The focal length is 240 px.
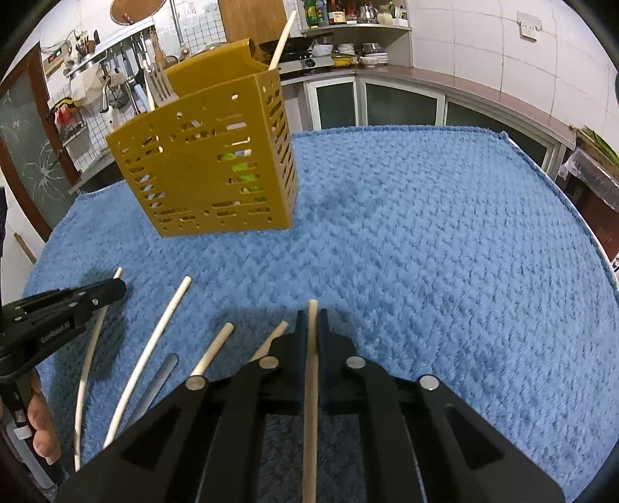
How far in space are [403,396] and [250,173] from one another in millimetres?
165

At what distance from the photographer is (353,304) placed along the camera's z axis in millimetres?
150

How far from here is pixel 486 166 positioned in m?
0.241

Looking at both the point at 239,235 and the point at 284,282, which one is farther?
the point at 239,235

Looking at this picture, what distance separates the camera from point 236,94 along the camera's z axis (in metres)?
0.120

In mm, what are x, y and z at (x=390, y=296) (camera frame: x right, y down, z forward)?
(53, 28, 149)

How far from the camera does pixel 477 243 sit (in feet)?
0.544

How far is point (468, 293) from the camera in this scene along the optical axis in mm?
140

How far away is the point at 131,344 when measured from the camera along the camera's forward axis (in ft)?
0.471

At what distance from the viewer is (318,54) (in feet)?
3.531

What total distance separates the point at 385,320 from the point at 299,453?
3.75 inches

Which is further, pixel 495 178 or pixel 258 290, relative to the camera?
pixel 495 178

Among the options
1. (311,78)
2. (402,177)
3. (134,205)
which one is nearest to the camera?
(402,177)

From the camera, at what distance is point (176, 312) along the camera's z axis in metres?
0.160

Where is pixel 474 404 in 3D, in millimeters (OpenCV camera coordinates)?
(95, 87, 92)

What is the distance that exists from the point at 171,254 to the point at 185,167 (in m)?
0.088

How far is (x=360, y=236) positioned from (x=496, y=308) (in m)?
0.121
